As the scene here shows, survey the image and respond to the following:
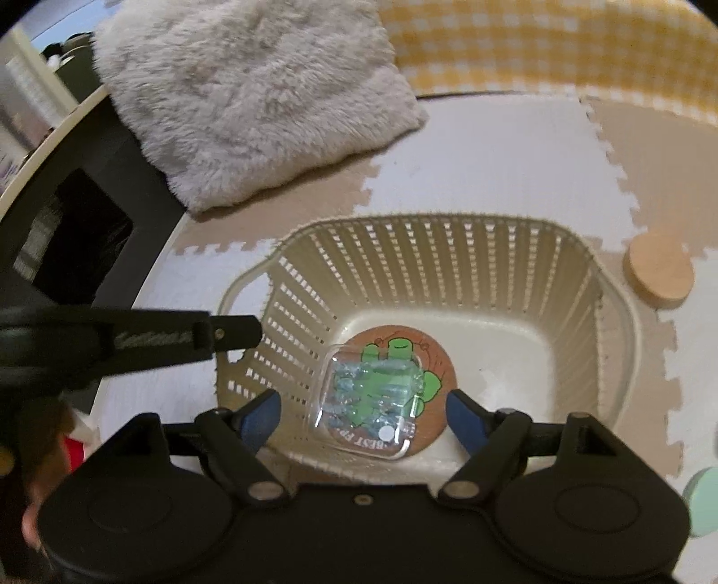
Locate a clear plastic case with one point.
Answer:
(370,400)

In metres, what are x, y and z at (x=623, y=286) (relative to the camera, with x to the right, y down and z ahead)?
(0.201, -0.019, 0.205)

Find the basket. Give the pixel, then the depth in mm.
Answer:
[431, 315], 246 mm

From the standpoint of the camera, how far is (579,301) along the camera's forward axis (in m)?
0.151

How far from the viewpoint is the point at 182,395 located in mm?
288

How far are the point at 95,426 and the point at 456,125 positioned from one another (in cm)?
61.3

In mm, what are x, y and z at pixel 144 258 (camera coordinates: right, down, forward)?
(-330, -77, 412)

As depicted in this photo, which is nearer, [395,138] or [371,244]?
[371,244]

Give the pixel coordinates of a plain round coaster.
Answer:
[658,274]

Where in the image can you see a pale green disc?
(705, 499)

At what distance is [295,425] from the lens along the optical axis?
21.2cm

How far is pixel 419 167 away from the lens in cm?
34.2

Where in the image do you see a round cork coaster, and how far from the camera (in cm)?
(441, 361), 22.1 cm

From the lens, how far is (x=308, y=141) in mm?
333

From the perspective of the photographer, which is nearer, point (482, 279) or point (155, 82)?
point (482, 279)

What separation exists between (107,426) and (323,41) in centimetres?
51.0

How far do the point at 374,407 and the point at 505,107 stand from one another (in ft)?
1.335

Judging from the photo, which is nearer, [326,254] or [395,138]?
[326,254]

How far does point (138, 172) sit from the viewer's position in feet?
1.224

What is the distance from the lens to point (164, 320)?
9.2 cm

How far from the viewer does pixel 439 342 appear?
0.234 meters

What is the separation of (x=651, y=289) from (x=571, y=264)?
10.8cm
